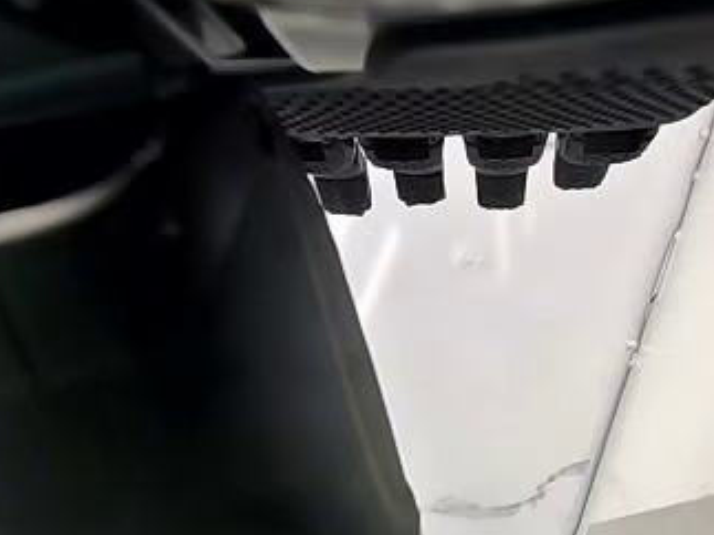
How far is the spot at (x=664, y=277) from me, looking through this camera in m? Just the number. 0.554
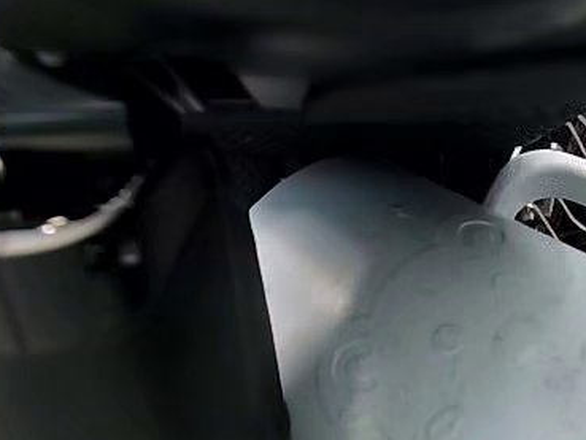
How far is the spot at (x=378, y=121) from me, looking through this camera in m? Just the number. 0.071
